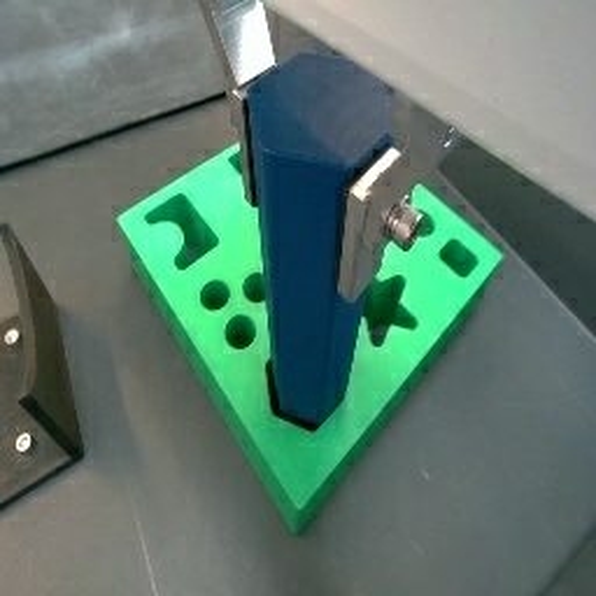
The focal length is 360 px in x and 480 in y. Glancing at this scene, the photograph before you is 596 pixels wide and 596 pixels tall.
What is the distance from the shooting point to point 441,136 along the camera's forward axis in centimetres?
9.4

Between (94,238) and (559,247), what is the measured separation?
447 millimetres

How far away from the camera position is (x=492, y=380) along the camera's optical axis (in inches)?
11.81

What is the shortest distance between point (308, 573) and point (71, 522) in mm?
159

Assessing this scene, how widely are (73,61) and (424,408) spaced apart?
1.527 feet

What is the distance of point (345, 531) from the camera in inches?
9.58

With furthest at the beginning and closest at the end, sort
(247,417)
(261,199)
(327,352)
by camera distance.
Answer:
(247,417)
(327,352)
(261,199)

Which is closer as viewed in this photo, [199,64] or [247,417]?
[247,417]

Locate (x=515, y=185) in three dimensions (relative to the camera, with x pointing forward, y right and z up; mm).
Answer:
(362, 226, 85)

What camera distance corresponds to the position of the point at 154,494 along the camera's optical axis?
9.83 inches

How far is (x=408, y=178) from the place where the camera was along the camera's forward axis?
107 millimetres

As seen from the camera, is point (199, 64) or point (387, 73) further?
point (199, 64)

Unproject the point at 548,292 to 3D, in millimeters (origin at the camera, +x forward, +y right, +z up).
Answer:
(346, 247, 4)

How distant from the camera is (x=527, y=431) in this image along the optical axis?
0.281m

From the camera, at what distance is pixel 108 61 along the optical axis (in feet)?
1.402

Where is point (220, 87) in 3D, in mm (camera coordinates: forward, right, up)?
(476, -94, 208)

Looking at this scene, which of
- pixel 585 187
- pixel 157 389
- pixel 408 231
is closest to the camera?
pixel 585 187

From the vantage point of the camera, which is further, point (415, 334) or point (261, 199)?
point (415, 334)

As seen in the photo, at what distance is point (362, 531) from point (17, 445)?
0.242 m

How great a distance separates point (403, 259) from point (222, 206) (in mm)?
155

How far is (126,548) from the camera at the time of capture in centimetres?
23.4

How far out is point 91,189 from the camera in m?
0.390

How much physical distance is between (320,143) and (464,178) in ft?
1.164
